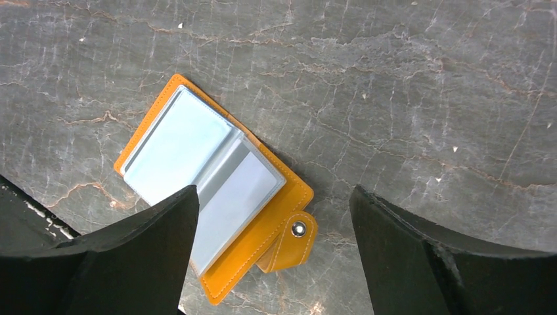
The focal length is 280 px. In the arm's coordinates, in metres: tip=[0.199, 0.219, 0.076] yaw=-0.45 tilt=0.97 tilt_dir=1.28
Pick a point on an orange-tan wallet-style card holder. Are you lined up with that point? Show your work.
Orange-tan wallet-style card holder: pixel (271, 244)
Going straight down, the gripper lands at: (290, 187)
Offset right in the picture ≈ -0.010 m
Offset up in the picture ≈ -0.037 m
Picture right, in the arm's axes = (cos(yaw), sin(yaw)) = (cos(-0.45), sin(-0.45)) = (0.900, -0.435)
Picture up, in the arm's axes = (-sin(yaw), cos(yaw)) = (0.435, 0.900)
Move = offset right * picture right + offset up * picture up = -0.010 * (0.900, -0.435) + (-0.037) * (0.435, 0.900) = (-0.025, -0.029) m
New position = tip + move = (0.199, 0.219) + (-0.025, -0.029) = (0.174, 0.190) m
Distance to move = sqrt((-0.025)^2 + (-0.029)^2) = 0.038 m
Lined up (within 0.02 m)? 0.038 >= 0.02, so no
